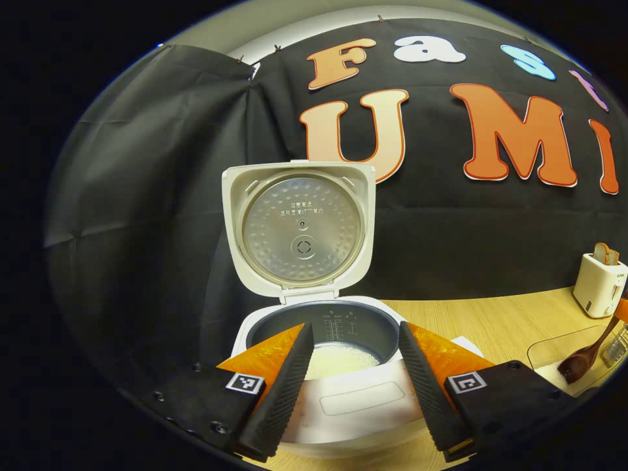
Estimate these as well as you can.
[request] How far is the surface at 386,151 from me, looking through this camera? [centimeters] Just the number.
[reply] 44.1
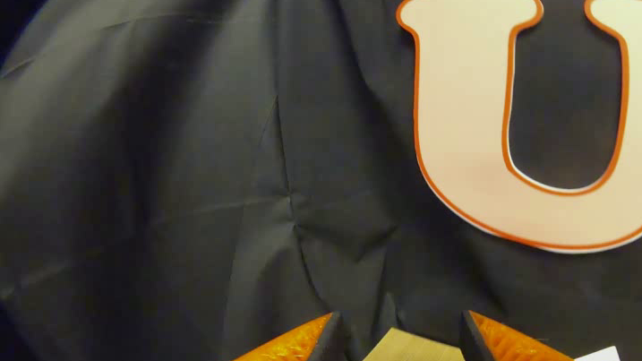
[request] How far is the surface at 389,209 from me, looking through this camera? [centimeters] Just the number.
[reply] 43.2
